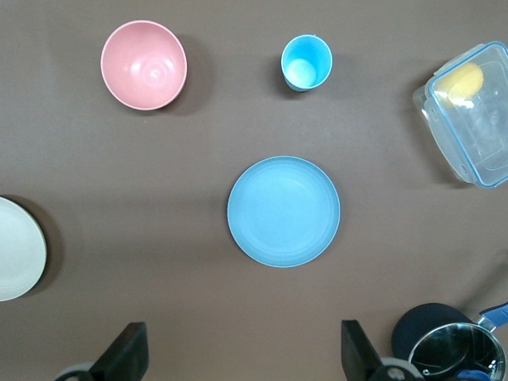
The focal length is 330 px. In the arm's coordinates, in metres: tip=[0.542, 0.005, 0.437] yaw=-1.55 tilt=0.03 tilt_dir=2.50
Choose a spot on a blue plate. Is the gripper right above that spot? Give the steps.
Blue plate: at (285, 204)
Where the gripper would land: (263, 204)
Error right in the image ≈ 0.038 m
Error up in the image ≈ -0.001 m
Image right, in the arm's axes = (cos(yaw), sin(yaw)) = (cos(-1.55), sin(-1.55)) = (0.021, -1.000)
Image up, in the arm's axes = (-sin(yaw), cos(yaw)) = (1.000, 0.021)
Move = error right × image right + error up × image up = 0.038 × (0.021, -1.000) + (-0.001) × (1.000, 0.021) = (0.000, -0.038) m
New position = tip + move = (0.542, 0.005) + (0.000, -0.038) = (0.542, -0.033) m
Distance to move = √(0.000² + (-0.038)²) = 0.038 m
Lined up (within 0.02 m)? 0.038 ≥ 0.02, so no
